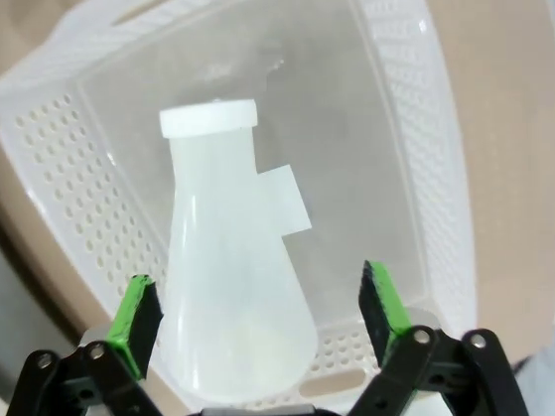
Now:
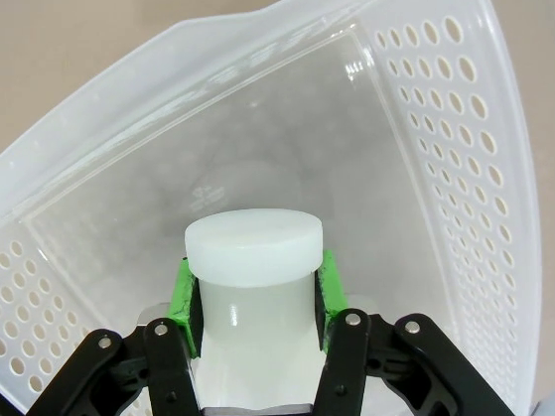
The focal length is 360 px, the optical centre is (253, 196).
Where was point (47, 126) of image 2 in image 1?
out of view
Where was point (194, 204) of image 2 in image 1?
[207, 76]
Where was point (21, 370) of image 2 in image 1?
[50, 177]
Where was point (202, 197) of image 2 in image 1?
[213, 71]
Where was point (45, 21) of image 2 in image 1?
out of view
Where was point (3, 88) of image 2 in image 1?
out of view
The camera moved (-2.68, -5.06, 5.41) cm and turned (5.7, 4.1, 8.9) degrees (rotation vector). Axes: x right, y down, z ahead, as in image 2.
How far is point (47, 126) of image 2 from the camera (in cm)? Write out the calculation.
Same point in image 1: out of view, so can't triangulate
Depth by eye ~ 7.7 cm
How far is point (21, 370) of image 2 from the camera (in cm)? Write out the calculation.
Same point in image 1: (50, 177)
Lens distortion: too large to triangulate
Depth by eye ~ 12.2 cm
